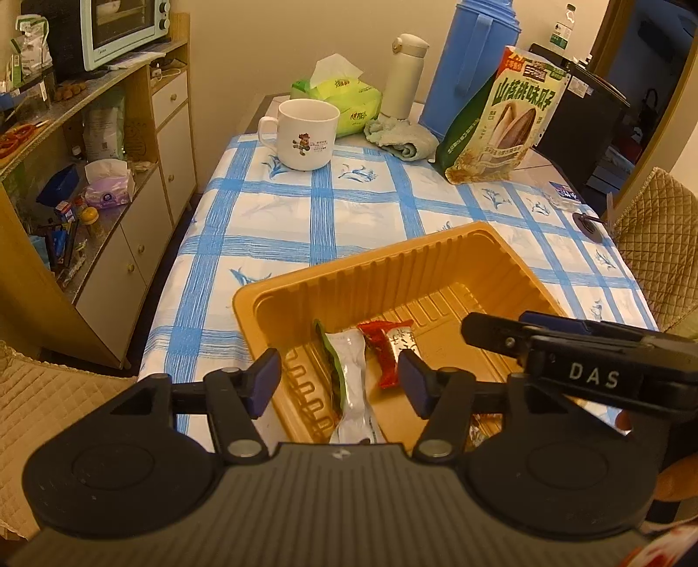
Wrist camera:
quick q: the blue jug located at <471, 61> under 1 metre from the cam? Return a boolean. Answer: true
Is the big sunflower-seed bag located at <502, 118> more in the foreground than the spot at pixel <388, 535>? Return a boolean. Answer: false
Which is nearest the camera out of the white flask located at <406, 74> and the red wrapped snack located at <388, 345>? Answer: the red wrapped snack
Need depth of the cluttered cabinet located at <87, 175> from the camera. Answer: approx. 0.654 metres
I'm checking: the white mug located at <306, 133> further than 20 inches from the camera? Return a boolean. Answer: false
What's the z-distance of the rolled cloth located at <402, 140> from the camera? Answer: approx. 0.484 metres
